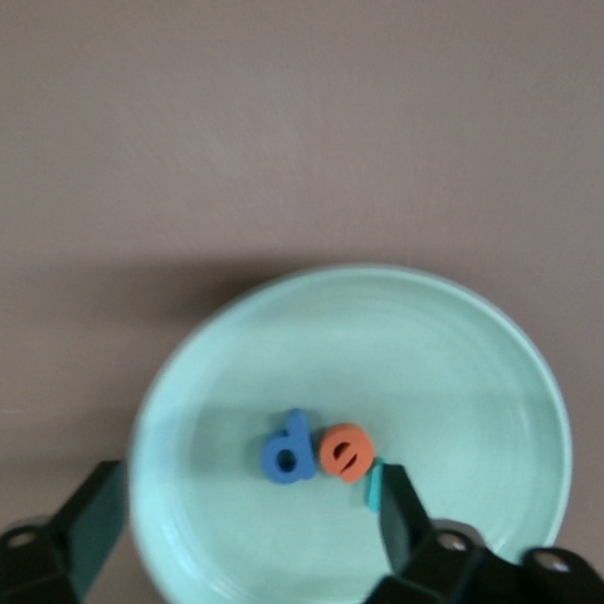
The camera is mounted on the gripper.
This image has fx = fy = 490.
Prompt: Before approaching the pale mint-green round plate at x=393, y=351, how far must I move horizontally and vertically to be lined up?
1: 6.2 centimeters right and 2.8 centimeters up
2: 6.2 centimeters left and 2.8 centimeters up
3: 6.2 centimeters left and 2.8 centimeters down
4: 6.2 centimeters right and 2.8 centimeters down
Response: 1

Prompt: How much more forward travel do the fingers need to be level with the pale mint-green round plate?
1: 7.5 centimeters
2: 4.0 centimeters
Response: 1

